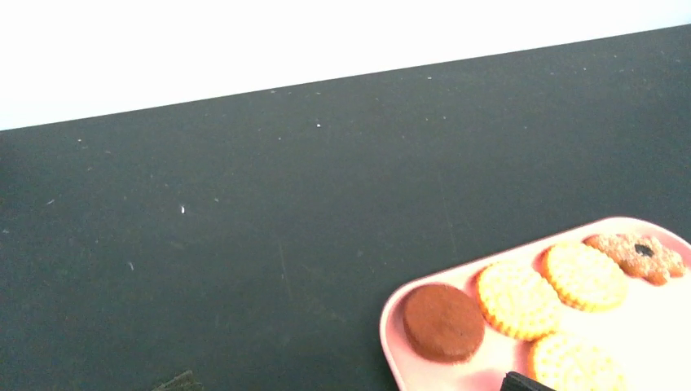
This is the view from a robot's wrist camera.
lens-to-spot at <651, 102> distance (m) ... 0.418
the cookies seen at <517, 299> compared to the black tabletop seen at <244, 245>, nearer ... cookies
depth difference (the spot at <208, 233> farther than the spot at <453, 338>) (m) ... 0.088
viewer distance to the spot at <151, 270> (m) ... 0.254
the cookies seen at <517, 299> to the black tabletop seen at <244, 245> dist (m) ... 0.190
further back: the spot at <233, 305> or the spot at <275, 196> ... spot at <275, 196>
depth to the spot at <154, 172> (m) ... 0.340
